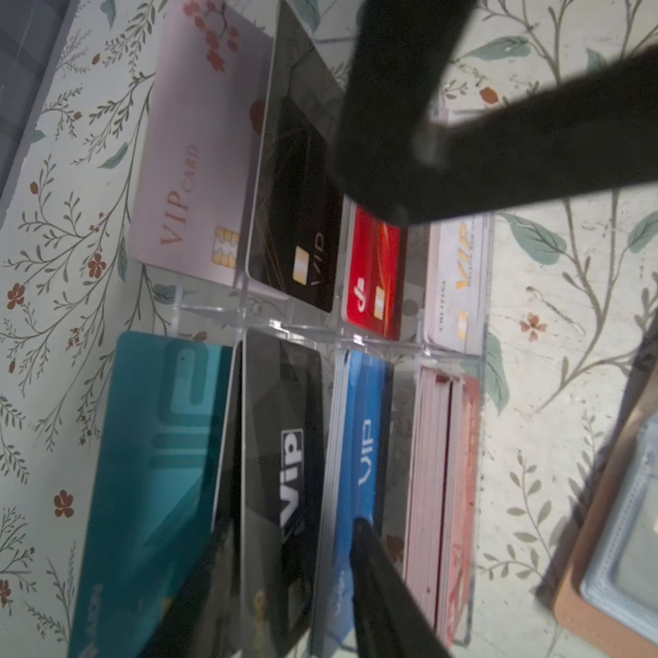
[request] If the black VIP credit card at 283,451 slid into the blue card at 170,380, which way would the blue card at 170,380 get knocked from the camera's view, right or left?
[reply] left
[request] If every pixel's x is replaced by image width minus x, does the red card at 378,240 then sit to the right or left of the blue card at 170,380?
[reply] left
